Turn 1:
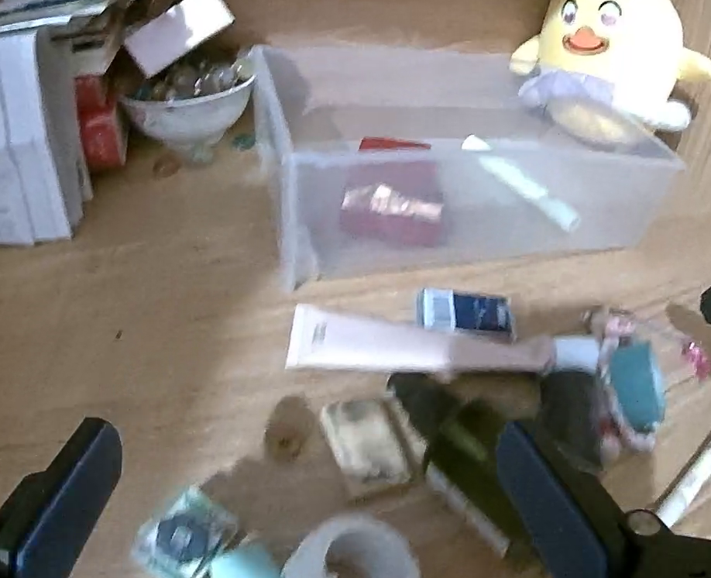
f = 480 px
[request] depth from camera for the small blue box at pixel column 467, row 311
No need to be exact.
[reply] Its depth is about 232 mm.
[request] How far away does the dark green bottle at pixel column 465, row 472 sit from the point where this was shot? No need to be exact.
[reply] It's about 143 mm away.
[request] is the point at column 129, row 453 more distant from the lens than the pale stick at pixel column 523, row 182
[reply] No.
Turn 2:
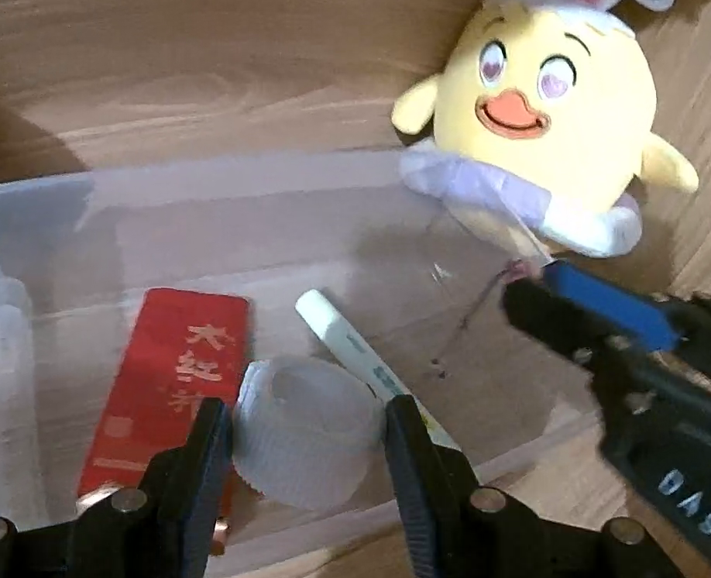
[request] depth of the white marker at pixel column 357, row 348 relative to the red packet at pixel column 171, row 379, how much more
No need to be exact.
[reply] I'd say 30 mm.
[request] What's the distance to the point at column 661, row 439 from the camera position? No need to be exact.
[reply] I'd say 92 mm.
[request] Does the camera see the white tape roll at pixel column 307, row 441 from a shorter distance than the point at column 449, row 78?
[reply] Yes.
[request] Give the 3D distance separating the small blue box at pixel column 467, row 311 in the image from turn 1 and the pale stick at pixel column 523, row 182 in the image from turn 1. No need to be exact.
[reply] It's about 72 mm.
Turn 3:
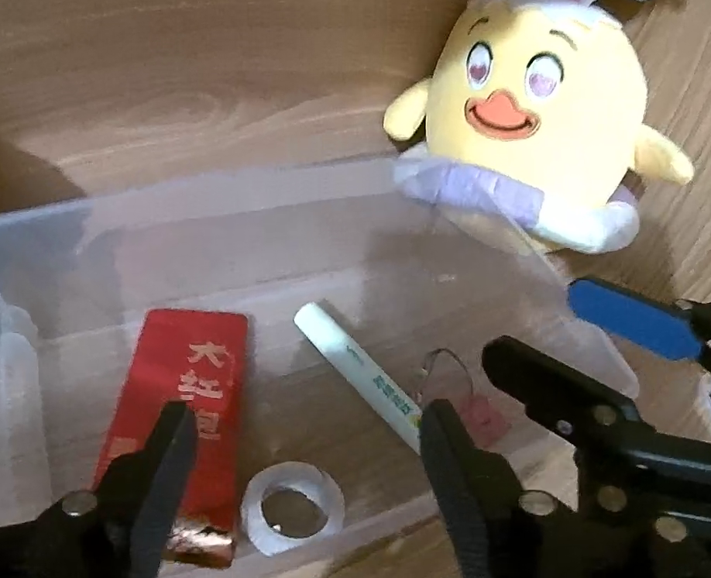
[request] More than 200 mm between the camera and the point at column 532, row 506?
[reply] No.
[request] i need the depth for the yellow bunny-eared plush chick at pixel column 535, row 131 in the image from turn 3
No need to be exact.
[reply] The depth is 248 mm.
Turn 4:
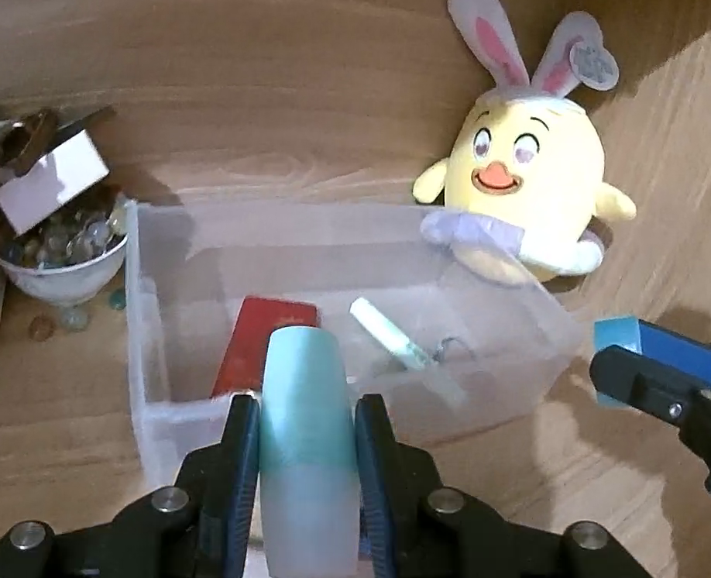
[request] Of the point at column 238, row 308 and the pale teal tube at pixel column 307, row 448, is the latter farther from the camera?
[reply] No.
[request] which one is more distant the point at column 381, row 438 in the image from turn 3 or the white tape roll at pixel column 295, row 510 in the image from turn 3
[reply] The farther one is the point at column 381, row 438 in the image from turn 3.
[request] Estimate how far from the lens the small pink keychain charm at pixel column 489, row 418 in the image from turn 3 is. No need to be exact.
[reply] I'd say 235 mm.
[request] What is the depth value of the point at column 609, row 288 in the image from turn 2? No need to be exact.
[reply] That's 157 mm.
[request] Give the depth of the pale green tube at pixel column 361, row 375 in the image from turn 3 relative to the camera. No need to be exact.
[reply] Its depth is about 219 mm.
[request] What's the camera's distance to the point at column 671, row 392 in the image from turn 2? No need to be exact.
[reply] It's 101 mm away.
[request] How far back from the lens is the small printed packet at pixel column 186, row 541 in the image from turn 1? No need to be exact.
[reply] I'd say 136 mm.
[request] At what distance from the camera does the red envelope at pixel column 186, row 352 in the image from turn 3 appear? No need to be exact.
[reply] Depth: 214 mm.
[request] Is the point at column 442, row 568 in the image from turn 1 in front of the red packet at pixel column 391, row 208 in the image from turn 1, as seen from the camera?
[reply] Yes.
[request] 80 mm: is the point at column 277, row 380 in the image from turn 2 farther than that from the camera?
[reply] Yes.
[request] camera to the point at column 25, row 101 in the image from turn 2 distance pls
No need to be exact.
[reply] About 202 mm from the camera.
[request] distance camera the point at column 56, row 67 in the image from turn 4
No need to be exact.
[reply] The depth is 259 mm.
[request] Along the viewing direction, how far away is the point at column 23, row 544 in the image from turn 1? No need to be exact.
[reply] About 56 mm from the camera.
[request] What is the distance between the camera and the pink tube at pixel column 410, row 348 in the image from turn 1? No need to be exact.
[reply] I'd estimate 202 mm.
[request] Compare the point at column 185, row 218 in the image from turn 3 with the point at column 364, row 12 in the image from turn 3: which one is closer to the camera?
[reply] I'd say the point at column 185, row 218 in the image from turn 3.
